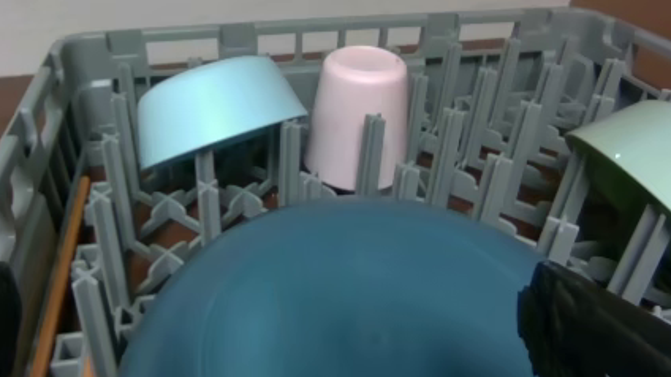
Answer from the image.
Operator: From end to end, how long is the small light-blue bowl at (230, 97)?
Robot: It measures roughly 9.6 cm.
